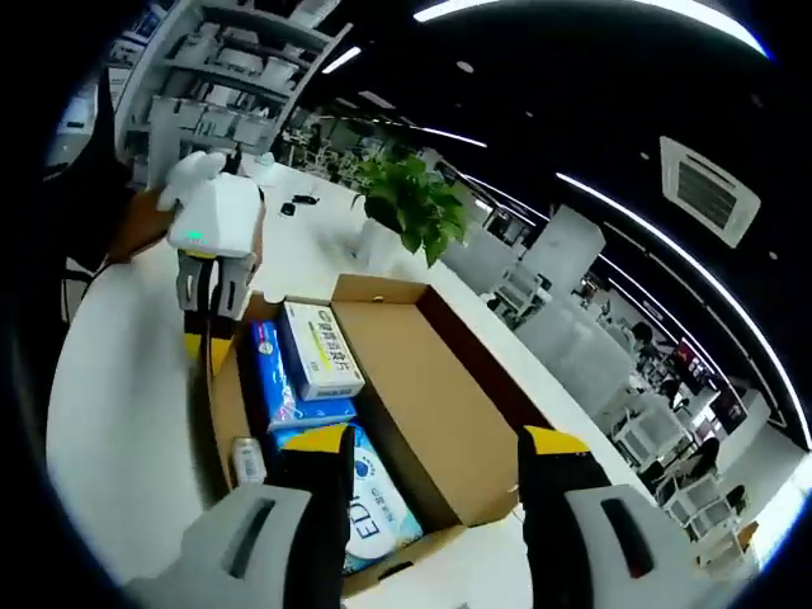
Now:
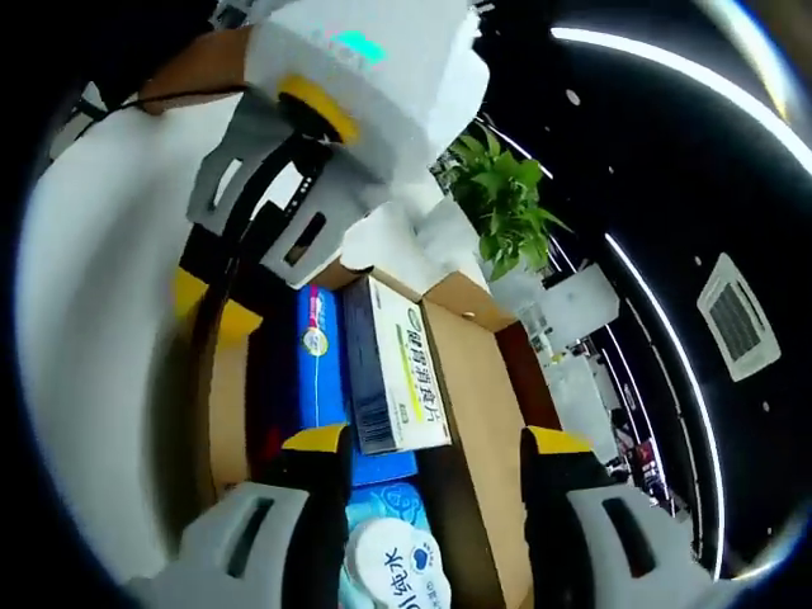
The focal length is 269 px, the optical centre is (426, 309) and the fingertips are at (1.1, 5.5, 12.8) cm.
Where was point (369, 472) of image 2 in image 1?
[311, 413]
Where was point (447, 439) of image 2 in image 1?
[360, 380]
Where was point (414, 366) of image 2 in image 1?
[324, 341]
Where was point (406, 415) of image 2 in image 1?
[317, 367]
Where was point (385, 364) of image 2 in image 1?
[300, 346]
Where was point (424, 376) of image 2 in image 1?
[335, 346]
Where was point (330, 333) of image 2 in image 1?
[273, 339]
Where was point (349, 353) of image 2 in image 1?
[287, 347]
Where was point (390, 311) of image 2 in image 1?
[302, 317]
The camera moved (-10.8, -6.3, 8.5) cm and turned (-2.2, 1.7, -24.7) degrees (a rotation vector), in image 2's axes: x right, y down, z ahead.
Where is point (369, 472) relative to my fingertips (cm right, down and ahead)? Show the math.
In image 1: (311, 413)
Lens distortion: too large to triangulate
Estimated depth ≈ 13.5 cm
Right of the camera ≈ -3.3 cm
Down from the camera ≈ 9.6 cm
Offset = (right, down, depth) - fingertips = (-3.3, 9.6, 13.5) - (1.1, 5.5, 12.8) = (-4.4, 4.1, 0.7) cm
Between the fingers? no
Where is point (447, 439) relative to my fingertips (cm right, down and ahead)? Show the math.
In image 1: (360, 380)
Lens distortion: too large to triangulate
Estimated depth ≈ 16.7 cm
Right of the camera ≈ 1.4 cm
Down from the camera ≈ 8.8 cm
Offset = (right, down, depth) - fingertips = (1.4, 8.8, 16.7) - (1.1, 5.5, 12.8) = (0.3, 3.3, 3.9) cm
Between the fingers? no
